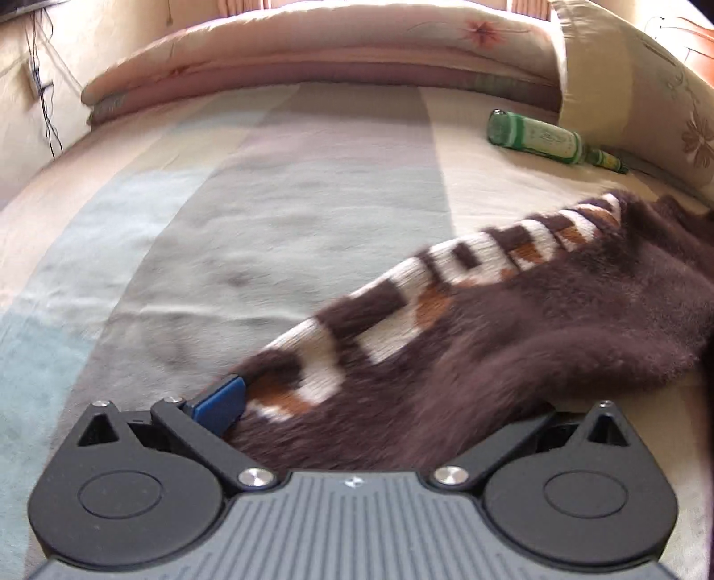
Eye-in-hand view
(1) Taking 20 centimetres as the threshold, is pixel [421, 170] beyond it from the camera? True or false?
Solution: True.
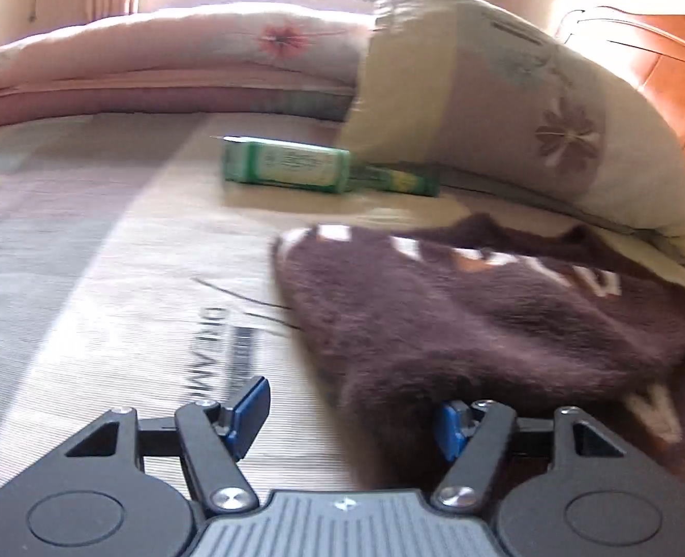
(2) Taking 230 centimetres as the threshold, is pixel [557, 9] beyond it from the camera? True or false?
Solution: False.
